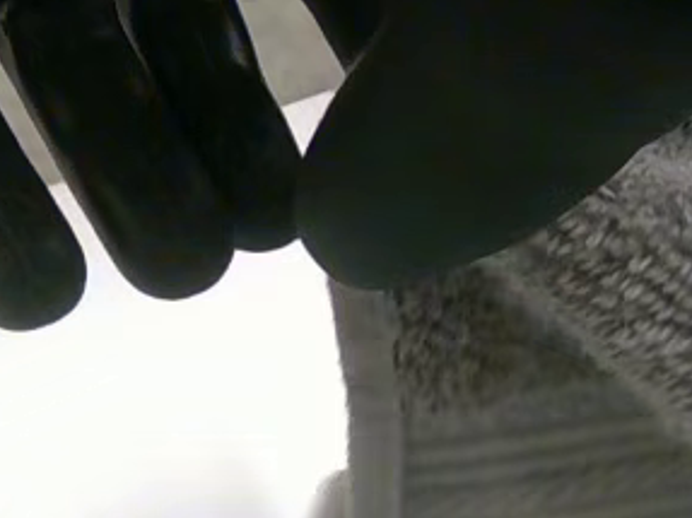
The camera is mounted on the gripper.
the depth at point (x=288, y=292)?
48.5 centimetres, roughly.
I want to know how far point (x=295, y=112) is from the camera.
Somewhere near 75.8 centimetres.
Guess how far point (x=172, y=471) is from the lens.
I'd estimate 37.8 centimetres.
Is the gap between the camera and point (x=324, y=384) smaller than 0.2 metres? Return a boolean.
False
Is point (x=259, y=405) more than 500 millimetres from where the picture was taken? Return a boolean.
False
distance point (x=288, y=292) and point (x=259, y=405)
That's roughly 9.4 centimetres.
